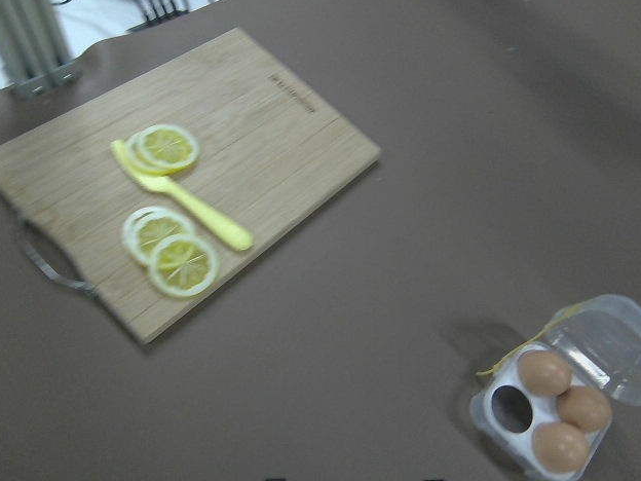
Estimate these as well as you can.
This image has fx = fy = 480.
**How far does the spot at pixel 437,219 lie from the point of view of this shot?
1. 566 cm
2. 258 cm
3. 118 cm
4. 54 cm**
4

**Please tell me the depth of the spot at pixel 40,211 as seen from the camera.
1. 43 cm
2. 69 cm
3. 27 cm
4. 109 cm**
1

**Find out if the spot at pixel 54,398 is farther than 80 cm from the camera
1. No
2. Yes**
1

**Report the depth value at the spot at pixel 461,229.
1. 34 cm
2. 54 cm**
2

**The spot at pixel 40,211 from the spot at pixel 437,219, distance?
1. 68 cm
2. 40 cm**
2

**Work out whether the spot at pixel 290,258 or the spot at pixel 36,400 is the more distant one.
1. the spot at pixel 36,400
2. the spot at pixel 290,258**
2

